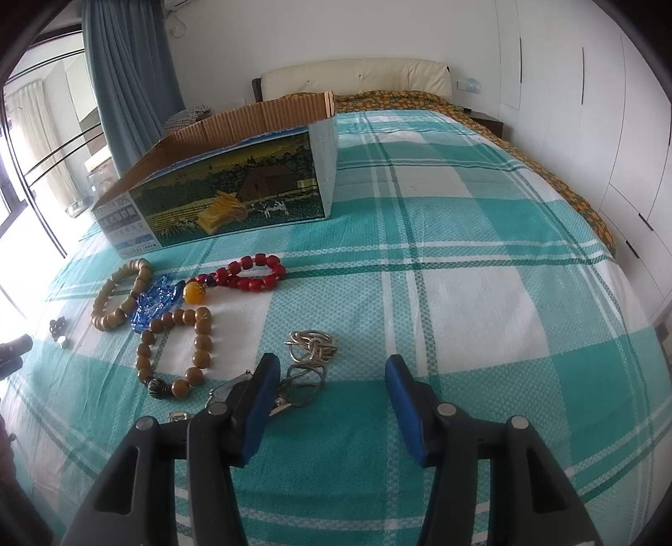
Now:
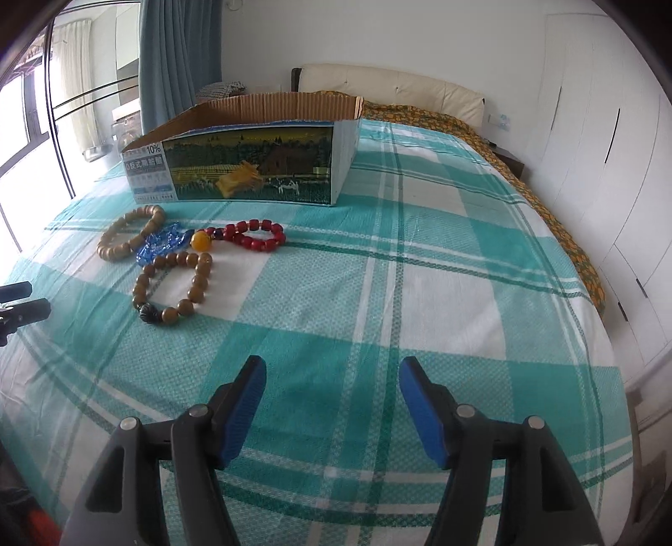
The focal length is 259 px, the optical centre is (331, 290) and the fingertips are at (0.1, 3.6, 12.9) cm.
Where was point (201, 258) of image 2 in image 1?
[198, 315]
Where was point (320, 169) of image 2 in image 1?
[304, 181]
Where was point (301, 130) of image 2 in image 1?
[274, 143]
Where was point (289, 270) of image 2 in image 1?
[298, 308]
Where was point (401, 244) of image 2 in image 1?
[413, 247]
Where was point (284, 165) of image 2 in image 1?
[264, 186]
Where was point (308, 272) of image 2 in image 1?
[319, 306]
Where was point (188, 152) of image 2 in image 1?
[159, 195]
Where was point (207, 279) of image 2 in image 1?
[210, 337]
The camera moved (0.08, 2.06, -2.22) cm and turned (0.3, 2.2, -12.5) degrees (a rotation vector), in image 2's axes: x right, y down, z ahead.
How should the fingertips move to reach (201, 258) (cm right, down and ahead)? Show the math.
Match in image 1: (198, 315)
Lens distortion: too large to triangulate
Depth ≈ 17.3 cm
Right of the camera ≈ -9.6 cm
Down from the camera ≈ -2.3 cm
From the fingertips = (right, down, depth) − fingertips = (-9.6, -2.3, 17.3) − (0.1, 3.6, 12.9) = (-9.7, -5.9, 4.4) cm
Between the fingers? no
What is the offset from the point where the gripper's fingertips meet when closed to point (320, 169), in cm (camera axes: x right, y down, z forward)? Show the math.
Match in image 1: (304, 181)
Lens distortion: small
With the camera's turn undone = (304, 181) rotated by (-0.3, -2.2, 12.5) degrees = (318, 178)
Parallax in y = 178 − 169 = 9 px, too small to triangulate
Depth ≈ 21.4 cm
Right of the camera ≈ -1.0 cm
Down from the camera ≈ -10.9 cm
From the fingertips = (right, down, depth) − fingertips = (-1.0, -10.9, 21.4) − (0.1, 3.6, 12.9) = (-1.1, -14.5, 8.5) cm
Between the fingers? no
